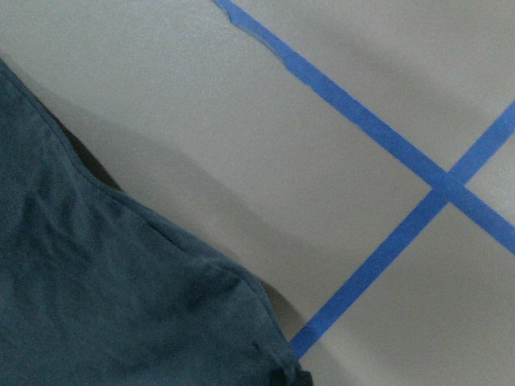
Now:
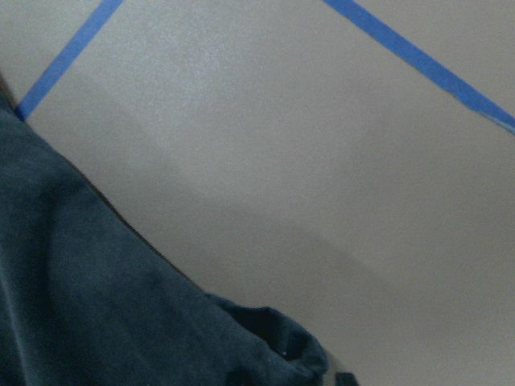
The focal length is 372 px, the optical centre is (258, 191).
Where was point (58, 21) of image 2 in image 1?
out of view
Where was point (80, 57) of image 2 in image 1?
out of view
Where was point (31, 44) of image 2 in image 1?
out of view
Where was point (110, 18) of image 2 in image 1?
out of view
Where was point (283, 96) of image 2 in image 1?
out of view
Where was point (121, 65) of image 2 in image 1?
out of view
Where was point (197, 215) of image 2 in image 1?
out of view
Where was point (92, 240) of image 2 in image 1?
out of view
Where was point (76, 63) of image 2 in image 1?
out of view
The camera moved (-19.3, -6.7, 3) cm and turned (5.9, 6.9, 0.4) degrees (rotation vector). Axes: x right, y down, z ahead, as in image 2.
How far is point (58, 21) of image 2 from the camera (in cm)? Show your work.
In image 1: out of view, so can't triangulate
Depth by eye ≈ 21.6 cm
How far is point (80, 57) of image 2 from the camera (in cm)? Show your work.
In image 1: out of view, so can't triangulate
Depth by eye ≈ 21.3 cm
